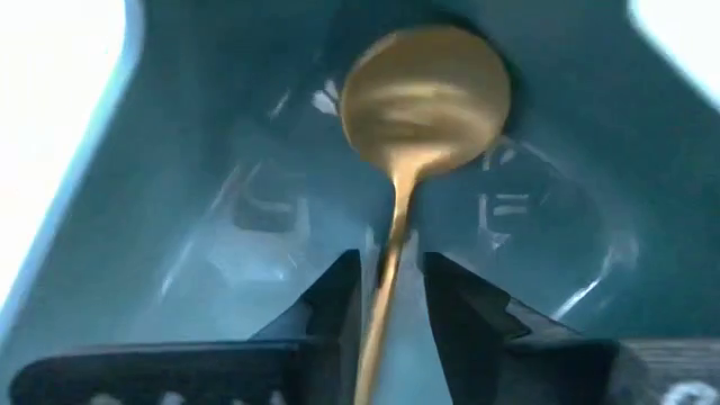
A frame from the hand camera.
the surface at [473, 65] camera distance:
0.09 m.
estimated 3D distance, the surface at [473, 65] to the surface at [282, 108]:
0.06 m.
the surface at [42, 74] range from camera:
0.12 m.
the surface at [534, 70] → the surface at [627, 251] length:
0.06 m.
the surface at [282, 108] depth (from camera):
0.11 m.
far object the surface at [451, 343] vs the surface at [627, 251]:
The surface at [627, 251].
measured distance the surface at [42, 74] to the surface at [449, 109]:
0.13 m.
